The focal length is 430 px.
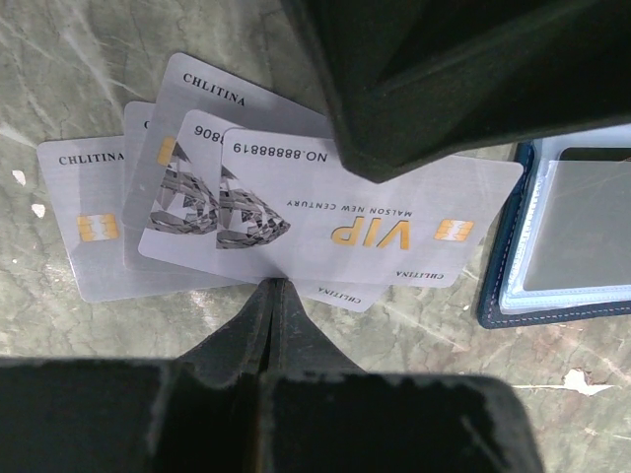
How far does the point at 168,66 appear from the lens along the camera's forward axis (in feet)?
0.371

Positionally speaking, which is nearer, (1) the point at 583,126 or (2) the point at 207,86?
(1) the point at 583,126

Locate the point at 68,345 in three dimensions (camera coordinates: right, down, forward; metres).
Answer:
(-0.086, 0.038, 0.143)

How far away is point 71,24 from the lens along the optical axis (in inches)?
4.13

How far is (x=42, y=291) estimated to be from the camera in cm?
13.3

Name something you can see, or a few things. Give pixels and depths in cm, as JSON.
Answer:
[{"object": "pocket", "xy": [612, 232], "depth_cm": 16.0}, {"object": "silvery VIP card", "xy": [322, 222], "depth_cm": 13.6}]

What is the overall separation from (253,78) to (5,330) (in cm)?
11.6

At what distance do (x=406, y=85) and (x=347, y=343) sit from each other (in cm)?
11.8

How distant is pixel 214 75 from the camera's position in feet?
0.381

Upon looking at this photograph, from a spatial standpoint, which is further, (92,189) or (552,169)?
(552,169)

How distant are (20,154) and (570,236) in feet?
0.594

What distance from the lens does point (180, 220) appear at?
129mm

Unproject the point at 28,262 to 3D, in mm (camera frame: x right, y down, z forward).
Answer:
(-90, 8, 128)

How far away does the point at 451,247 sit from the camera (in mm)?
152

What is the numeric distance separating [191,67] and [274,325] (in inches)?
2.86

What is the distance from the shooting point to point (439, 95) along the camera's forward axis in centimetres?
7.8

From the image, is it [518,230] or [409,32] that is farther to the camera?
[518,230]

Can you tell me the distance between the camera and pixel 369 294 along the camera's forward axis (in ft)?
0.523
